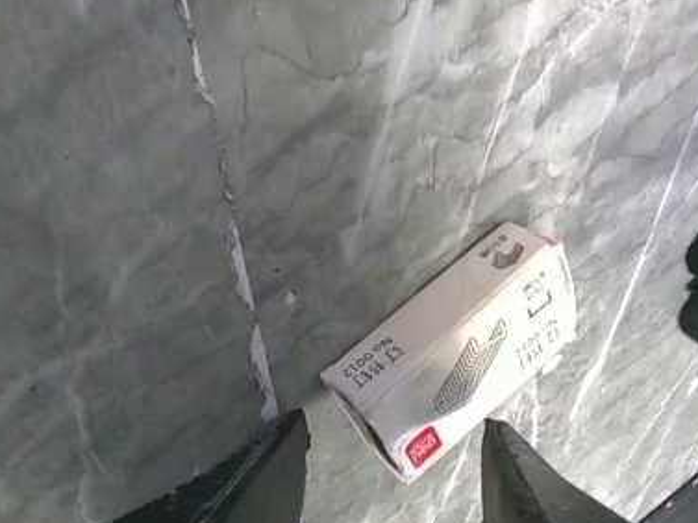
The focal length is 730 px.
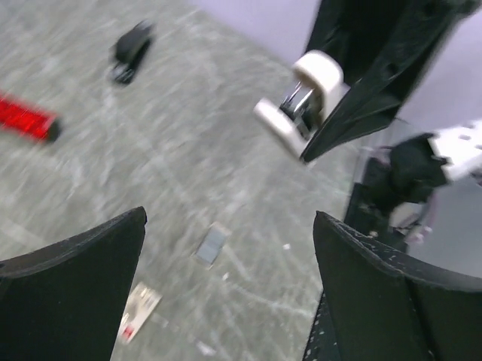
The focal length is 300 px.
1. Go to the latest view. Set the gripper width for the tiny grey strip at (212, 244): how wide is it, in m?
0.029 metres
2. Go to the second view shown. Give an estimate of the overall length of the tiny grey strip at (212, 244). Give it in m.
0.057 metres
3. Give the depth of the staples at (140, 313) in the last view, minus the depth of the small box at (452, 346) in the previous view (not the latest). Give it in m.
0.170 metres
